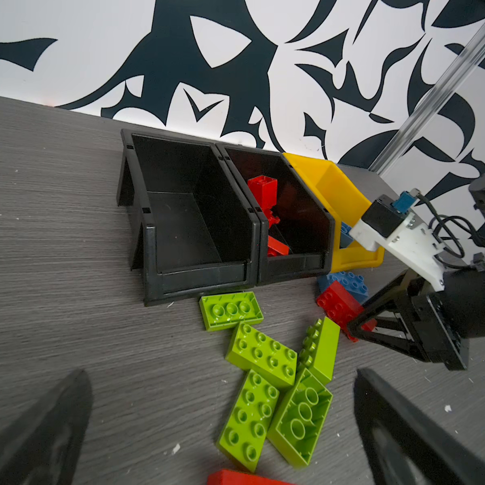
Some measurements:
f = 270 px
Operator: Forward gap along the gripper's axis between gripper tips and the light blue lego @ (351, 280)? Roughly is fine.
Robot: 0.24m.
Operator: Is the light blue lego @ (351, 280) located on the left relative to the gripper in this image?
Robot: No.
Operator: How far forward, along the gripper's axis, is the yellow plastic bin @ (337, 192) from the tips of the jaws? Roughly is fine.
Robot: 0.38m.
Operator: Is the yellow plastic bin positioned to the left or right of the gripper in this frame?
Robot: Right.
